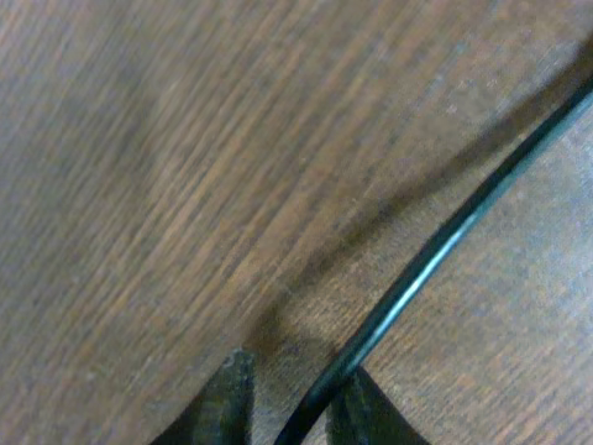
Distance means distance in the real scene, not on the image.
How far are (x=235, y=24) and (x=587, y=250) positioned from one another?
99 mm

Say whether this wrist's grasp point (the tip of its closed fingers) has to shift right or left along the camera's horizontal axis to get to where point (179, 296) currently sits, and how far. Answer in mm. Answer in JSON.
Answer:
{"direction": "left", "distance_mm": 31}

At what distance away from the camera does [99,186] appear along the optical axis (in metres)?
0.11

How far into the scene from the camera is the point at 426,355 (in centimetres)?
9.6

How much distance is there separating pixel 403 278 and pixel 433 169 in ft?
0.09

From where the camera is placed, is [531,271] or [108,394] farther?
[108,394]

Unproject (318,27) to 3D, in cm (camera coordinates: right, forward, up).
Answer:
(0.5, 9.8, 4.8)

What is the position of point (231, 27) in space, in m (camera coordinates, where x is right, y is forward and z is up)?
(-0.017, 0.102, 0.050)

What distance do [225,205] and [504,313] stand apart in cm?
7.2

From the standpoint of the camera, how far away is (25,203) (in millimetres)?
117

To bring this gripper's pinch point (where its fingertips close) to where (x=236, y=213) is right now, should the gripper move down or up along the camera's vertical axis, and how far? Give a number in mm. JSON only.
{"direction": "up", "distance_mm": 37}

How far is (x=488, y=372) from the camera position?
0.306ft

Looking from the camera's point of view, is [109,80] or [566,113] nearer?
[566,113]

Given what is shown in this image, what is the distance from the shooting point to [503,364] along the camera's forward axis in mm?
93

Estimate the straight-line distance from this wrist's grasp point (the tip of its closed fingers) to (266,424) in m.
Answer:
0.02

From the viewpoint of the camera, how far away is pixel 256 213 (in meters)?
0.10

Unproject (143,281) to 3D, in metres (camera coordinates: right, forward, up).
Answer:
(-0.042, 0.111, -0.016)

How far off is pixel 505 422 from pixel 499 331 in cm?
2.1

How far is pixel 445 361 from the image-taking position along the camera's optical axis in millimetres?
95

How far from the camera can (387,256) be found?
97 mm

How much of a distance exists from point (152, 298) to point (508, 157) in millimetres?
95

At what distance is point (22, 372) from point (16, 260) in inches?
1.35

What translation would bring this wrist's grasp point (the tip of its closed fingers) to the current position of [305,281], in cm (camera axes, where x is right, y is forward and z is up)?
(0.3, 0.6, 2.0)

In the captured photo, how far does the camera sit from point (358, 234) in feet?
0.32
